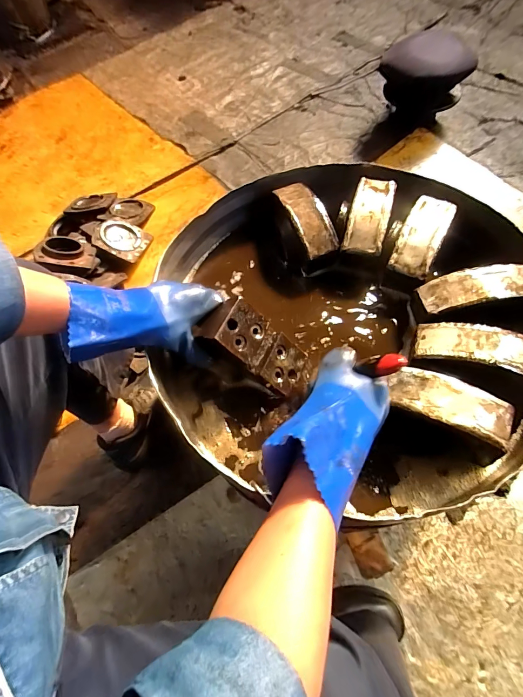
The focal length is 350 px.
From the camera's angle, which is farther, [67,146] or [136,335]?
[67,146]

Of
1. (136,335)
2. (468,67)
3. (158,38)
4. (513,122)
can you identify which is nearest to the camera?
(136,335)

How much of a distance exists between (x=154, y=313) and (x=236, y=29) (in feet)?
6.297

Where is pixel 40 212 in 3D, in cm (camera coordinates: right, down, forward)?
(-79.6, -49.0, 126.4)

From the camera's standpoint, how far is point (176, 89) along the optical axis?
4.763 feet

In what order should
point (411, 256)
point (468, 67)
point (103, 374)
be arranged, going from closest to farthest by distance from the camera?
1. point (411, 256)
2. point (103, 374)
3. point (468, 67)

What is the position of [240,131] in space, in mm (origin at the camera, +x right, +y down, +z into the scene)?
(-78, -789, 1275)

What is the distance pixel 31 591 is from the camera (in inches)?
7.03

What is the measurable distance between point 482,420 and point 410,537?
14.50 inches

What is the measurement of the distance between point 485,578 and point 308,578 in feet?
1.898

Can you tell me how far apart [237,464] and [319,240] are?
14.16 inches

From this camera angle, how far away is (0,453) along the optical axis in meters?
0.407

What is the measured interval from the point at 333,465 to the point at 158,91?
1718 millimetres

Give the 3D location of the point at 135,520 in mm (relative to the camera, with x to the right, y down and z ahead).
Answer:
(-252, 344, 701)

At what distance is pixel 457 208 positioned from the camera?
0.557 m

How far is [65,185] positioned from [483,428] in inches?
56.12

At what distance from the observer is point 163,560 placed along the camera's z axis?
67.0 cm

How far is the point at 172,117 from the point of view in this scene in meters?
1.366

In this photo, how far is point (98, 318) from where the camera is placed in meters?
0.380

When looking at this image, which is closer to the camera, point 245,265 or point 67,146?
point 245,265

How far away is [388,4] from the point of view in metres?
1.674

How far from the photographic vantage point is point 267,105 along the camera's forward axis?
1347 millimetres

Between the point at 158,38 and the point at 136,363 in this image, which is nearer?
the point at 136,363
